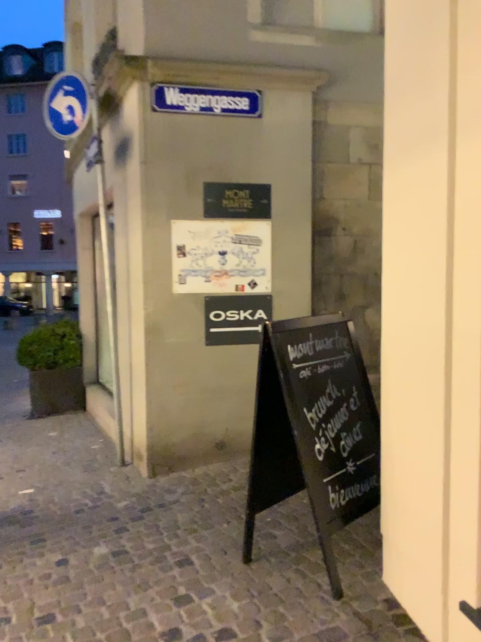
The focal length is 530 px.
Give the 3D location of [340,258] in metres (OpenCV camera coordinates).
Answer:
(0.87, -0.48, 4.51)

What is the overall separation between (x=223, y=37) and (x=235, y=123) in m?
0.69

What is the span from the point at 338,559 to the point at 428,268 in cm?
152

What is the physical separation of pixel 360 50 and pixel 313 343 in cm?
302

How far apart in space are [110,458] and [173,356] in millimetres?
1249

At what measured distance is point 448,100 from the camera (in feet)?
5.85

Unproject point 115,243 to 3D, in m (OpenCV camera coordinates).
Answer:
(-1.03, -0.59, 4.38)

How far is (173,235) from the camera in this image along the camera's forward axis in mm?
4082

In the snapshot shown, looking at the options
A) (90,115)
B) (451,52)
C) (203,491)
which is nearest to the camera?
(451,52)

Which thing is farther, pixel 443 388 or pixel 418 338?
pixel 418 338

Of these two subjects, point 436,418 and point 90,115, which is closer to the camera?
point 436,418

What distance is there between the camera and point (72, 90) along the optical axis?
14.4 ft

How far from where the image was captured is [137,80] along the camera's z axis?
13.3 ft

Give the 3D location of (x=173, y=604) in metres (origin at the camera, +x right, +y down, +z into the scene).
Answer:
(-0.29, 1.28, 2.33)

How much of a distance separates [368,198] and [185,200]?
5.23 feet

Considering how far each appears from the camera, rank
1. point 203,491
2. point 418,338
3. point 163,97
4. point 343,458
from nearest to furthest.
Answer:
point 418,338
point 343,458
point 203,491
point 163,97

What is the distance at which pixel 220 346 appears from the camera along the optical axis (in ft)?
13.9

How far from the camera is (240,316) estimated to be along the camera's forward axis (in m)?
4.24

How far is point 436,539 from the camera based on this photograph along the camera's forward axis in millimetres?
1948

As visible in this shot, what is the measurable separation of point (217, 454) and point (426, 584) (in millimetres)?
2452

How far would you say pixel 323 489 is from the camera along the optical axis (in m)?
2.40

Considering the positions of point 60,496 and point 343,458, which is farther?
point 60,496

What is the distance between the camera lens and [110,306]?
4.87 metres
